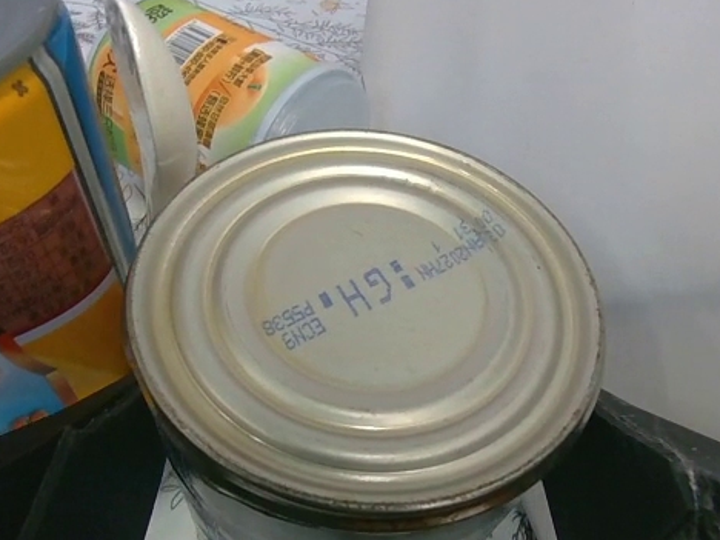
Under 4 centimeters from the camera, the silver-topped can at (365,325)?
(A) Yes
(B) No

(B)

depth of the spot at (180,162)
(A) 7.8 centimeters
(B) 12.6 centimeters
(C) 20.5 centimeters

(B)

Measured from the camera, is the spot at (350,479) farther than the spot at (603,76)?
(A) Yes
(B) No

(B)

